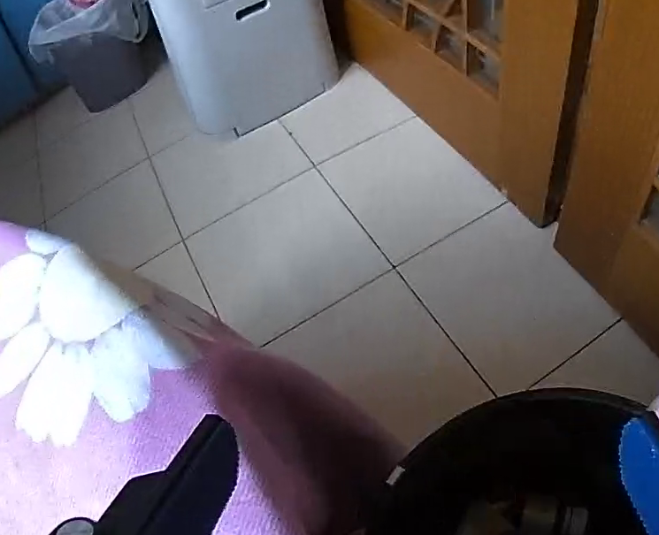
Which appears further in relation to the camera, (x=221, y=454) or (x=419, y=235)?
(x=419, y=235)

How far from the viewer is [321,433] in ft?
1.022

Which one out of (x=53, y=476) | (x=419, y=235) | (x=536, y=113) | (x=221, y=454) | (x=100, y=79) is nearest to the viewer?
(x=221, y=454)

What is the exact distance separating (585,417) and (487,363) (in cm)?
48.8

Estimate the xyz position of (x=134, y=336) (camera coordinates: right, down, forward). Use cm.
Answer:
(-7.4, 2.5, 19.5)

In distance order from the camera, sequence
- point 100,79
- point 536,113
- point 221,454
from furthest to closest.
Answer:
point 100,79 > point 536,113 > point 221,454

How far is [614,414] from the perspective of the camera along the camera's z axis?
277 millimetres

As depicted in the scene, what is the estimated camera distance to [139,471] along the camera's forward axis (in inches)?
6.47

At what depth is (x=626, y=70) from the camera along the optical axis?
19.99 inches

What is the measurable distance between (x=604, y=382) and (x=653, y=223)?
0.842 ft

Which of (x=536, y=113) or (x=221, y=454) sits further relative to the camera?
(x=536, y=113)

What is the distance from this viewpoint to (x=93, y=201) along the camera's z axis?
115.9 centimetres

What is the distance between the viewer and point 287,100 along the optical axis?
1.165 metres

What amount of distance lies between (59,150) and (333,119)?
749 millimetres

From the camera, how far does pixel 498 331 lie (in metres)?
0.801

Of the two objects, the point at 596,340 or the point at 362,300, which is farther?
the point at 362,300

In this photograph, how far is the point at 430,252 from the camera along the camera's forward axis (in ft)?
2.968

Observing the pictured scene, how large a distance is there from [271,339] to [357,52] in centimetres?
69.5

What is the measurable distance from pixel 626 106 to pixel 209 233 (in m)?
0.756

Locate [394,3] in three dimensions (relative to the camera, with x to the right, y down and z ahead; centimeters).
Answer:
(10.7, -49.8, 94.0)

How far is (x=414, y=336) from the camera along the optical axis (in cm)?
82.4

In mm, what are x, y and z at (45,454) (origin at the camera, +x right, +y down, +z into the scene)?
(-109, 66, 175)

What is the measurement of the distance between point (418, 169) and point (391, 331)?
0.340 metres
